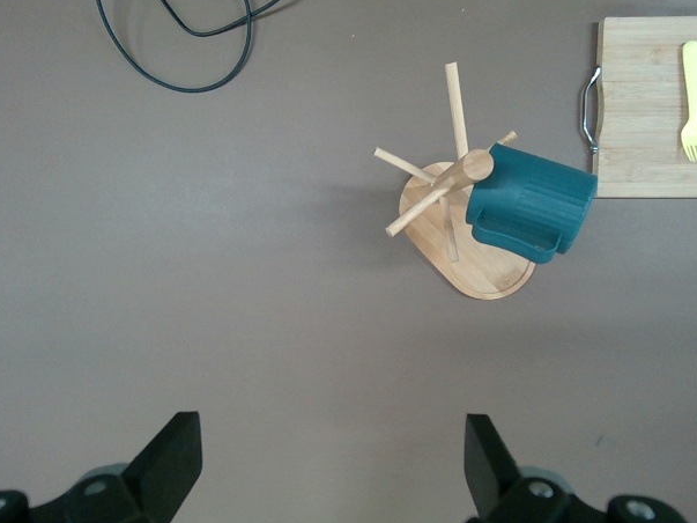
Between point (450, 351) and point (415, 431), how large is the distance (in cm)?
13.1

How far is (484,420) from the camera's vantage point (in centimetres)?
13.9

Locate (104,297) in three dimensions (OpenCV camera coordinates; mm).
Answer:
(-362, 54, 671)

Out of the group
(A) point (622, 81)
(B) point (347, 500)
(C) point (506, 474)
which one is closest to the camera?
(C) point (506, 474)

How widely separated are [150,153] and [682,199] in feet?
2.502

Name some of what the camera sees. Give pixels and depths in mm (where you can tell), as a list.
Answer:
- bamboo cutting board (653,116): 598 mm
- wooden peg rack (457,210)
- black cable (204,35)
- yellow fork (690,100): 589 mm
- teal cup (531,203): 370 mm

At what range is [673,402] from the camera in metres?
0.637

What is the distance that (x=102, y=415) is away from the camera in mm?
682

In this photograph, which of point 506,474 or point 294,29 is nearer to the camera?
point 506,474

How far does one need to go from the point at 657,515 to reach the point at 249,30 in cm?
68.9

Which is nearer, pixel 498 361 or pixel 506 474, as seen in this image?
pixel 506 474

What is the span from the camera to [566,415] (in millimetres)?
646

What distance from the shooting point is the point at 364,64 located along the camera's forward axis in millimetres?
631

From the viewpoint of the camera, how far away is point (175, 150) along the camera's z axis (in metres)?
0.652

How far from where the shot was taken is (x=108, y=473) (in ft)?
0.374

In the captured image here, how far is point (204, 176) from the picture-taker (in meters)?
0.652

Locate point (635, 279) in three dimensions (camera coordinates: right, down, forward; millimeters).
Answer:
(414, 26, 630)

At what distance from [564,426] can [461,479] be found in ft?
0.566
